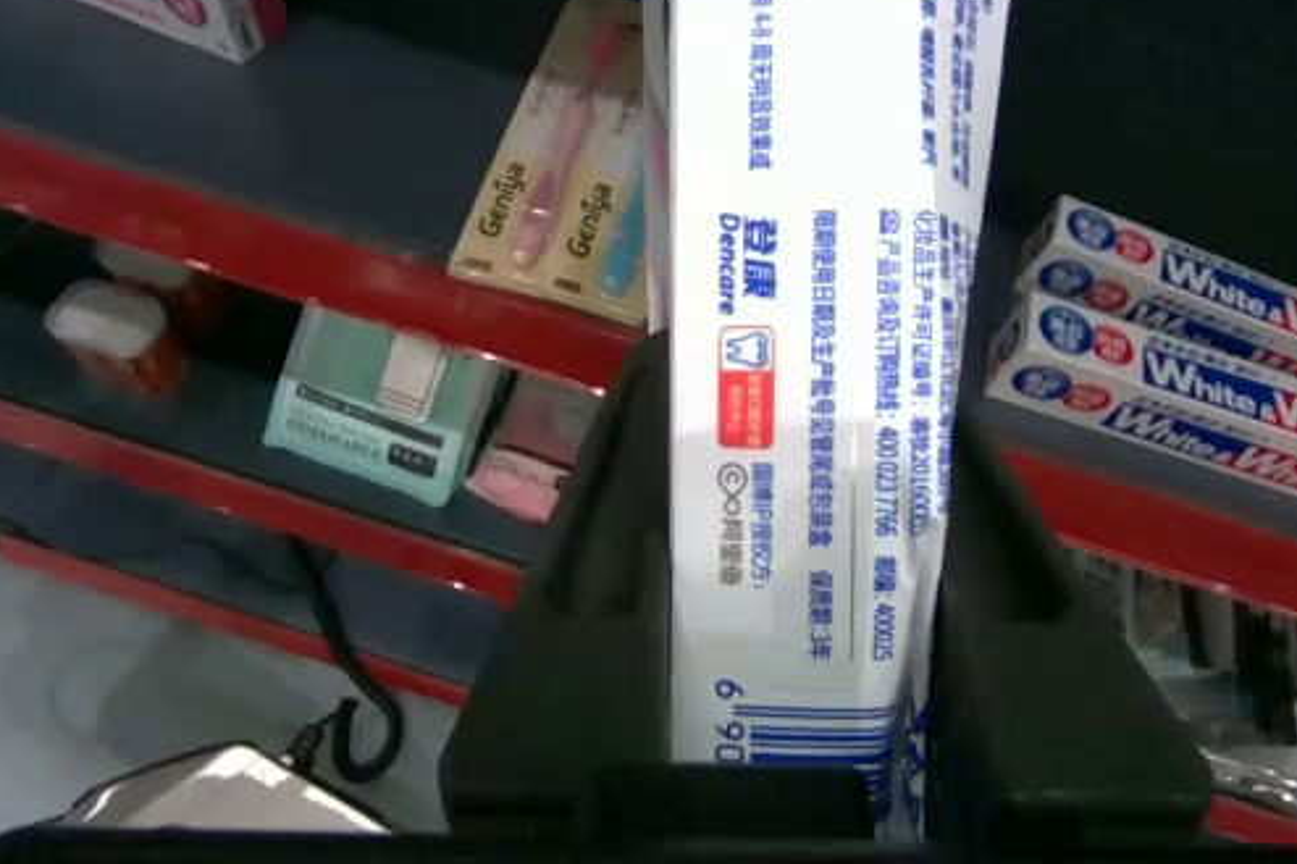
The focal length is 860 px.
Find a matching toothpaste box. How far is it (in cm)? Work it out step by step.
Location: (1101, 374)
Edge pixels: (1214, 466), (1247, 364)
Apparent size = sqrt((1247 - 1214)^2 + (466 - 364)^2) = 107 px
Physical size ≈ 5.0 cm
Distance = focal length * physical size / apparent size = 860 * 5.0 / 107 = 40.2 cm
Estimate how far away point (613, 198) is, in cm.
44.4
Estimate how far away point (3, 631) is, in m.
1.12
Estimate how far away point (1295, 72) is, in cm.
53.0
